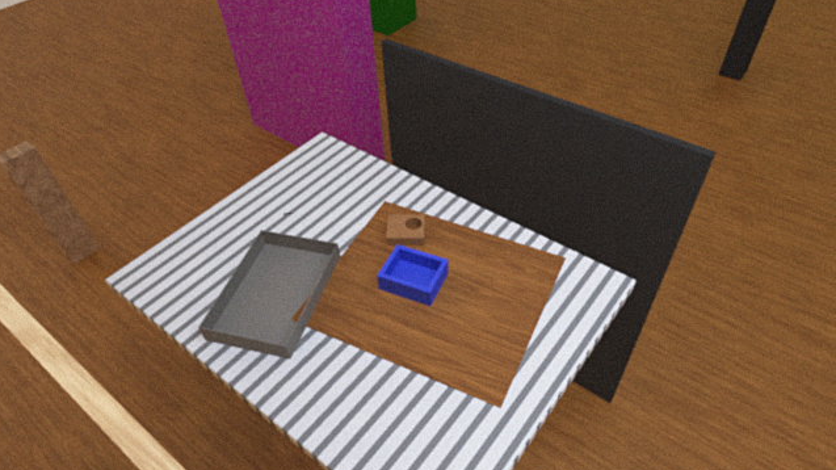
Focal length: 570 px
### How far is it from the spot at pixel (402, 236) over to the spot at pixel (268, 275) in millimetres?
273

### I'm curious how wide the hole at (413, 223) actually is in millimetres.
34

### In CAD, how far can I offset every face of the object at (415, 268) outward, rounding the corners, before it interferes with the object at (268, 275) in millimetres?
102

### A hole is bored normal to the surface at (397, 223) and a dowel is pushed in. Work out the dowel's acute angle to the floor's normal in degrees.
0

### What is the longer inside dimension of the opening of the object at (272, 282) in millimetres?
243

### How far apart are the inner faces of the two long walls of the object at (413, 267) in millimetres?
69

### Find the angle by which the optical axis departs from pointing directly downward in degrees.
45

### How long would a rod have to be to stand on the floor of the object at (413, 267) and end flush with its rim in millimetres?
31

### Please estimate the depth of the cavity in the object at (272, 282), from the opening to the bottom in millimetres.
38

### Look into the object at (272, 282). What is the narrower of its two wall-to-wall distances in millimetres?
162

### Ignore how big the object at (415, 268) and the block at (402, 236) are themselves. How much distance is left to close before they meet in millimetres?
34

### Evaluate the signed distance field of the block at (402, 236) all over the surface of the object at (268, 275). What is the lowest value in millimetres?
96

